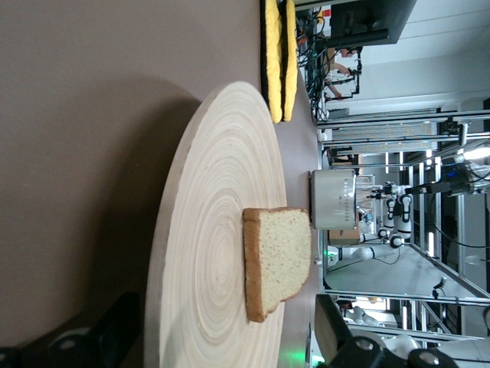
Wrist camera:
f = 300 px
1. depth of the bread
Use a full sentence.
Along the camera's viewing axis, the bread is 33.5 cm out.
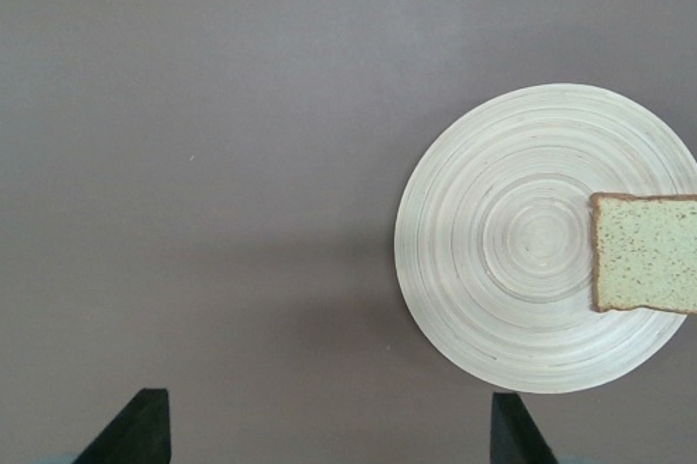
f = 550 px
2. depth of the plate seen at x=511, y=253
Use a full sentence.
Along the camera's viewing axis, the plate seen at x=511, y=253 is 54.5 cm out.
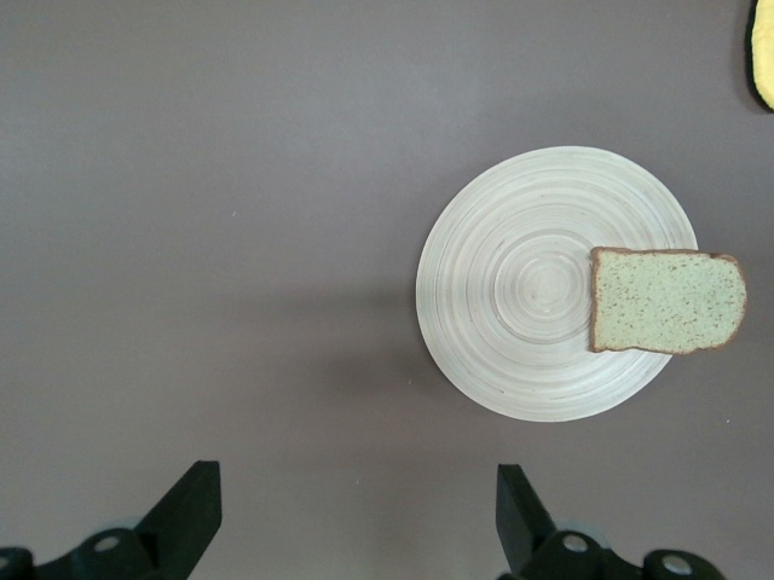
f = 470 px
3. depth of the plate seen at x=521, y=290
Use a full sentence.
Along the camera's viewing axis, the plate is 52.7 cm out.
